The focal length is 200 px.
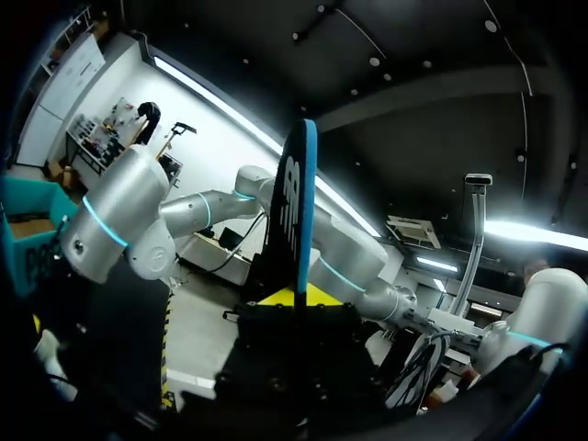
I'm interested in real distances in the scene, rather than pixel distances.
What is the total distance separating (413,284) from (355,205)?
3958 mm

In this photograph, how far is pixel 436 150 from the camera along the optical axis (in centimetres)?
216.1

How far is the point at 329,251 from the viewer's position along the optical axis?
1.231ft

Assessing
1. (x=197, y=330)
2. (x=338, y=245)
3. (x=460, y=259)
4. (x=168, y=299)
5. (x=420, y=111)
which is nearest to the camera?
(x=338, y=245)

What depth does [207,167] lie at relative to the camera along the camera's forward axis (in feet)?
8.90

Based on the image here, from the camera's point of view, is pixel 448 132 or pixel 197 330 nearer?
pixel 197 330

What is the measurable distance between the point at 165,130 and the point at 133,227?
310.9 centimetres

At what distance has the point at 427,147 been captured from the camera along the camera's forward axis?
224.5cm

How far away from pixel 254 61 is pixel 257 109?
0.87m

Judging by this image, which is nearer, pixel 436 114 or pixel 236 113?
pixel 436 114

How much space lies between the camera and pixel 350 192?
3.70m

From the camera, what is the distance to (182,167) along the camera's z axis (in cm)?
250.5

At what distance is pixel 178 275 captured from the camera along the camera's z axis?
234.7cm

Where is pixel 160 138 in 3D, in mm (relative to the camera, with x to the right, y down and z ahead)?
(-2117, -1197, 2240)

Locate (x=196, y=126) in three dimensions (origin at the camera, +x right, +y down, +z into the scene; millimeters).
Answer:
(-1623, -1431, 2535)

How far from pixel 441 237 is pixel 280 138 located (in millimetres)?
3974

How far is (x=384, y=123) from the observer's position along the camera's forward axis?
2.40 metres

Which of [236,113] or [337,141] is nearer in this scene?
[236,113]

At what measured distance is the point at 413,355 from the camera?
43.6cm

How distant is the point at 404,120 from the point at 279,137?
6.198 feet

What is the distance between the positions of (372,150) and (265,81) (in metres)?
2.19

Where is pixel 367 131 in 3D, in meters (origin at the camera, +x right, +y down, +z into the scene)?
(1.103, -1.353, 2.762)

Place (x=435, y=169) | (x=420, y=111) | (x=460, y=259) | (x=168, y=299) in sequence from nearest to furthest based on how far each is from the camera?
(x=168, y=299), (x=420, y=111), (x=435, y=169), (x=460, y=259)
